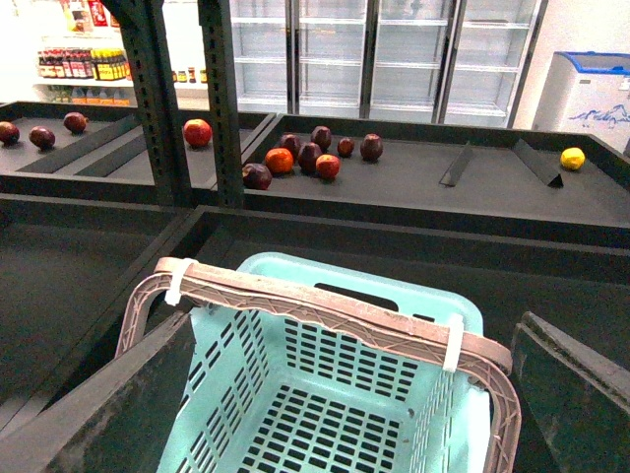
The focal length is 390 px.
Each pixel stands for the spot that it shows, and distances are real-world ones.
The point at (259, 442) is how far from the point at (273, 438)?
1.8cm
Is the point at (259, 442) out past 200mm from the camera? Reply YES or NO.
YES
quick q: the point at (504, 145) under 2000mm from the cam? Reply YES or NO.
YES
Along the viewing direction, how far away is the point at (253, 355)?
51.7cm
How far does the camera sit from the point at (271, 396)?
54.5cm
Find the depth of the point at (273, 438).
50.1cm
